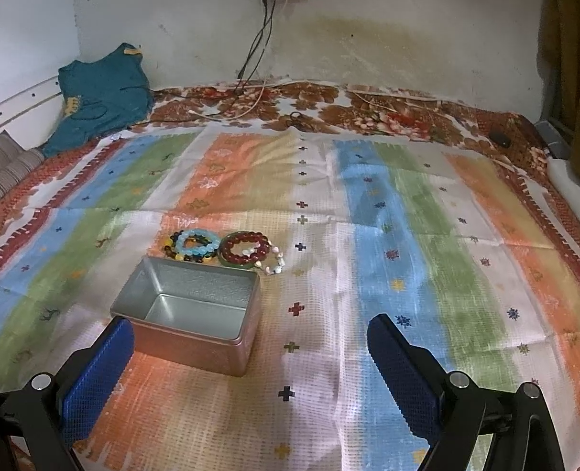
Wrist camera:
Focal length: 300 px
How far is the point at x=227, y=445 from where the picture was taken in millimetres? That's 208 mm.
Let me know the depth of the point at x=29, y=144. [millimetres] The depth is 738 mm.
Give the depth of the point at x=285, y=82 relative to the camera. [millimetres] It's 1012 mm away.
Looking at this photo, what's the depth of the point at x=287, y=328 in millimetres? Somewhere near 321 mm.
